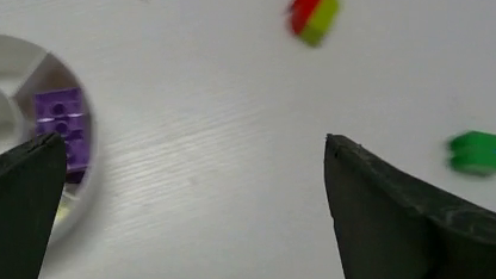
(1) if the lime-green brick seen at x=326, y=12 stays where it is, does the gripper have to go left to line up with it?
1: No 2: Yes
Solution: 1
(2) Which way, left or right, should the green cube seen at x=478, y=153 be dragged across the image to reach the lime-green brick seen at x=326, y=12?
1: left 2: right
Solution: 1
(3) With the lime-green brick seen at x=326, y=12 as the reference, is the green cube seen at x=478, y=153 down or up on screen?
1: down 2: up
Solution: 1
